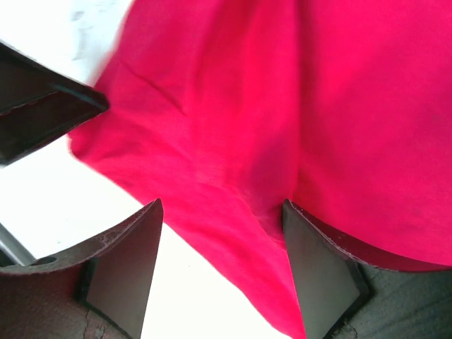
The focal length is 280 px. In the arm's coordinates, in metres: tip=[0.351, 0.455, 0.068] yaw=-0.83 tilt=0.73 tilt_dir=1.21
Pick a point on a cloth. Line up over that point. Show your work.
Cloth: pixel (253, 104)
Spot straight below the gripper: (237, 194)
Offset right in the image ≈ 0.007 m
Offset up in the image ≈ 0.056 m
Image right, in the arm's axes = (cos(yaw), sin(yaw)) = (cos(-0.83), sin(-0.83)) = (0.675, -0.738)
Image up, in the arm's axes = (-sin(yaw), cos(yaw)) = (0.738, 0.675)
Move = offset right · image right + offset up · image up = 0.007 · (0.675, -0.738) + 0.056 · (0.738, 0.675) = (0.046, 0.033) m
Target = tip + move = (0.351, 0.455) + (0.046, 0.033) = (0.397, 0.488) m
Length of the move = √(0.046² + 0.033²) = 0.057 m
Lined up already (within 0.02 m)? 0.057 ≥ 0.02, so no
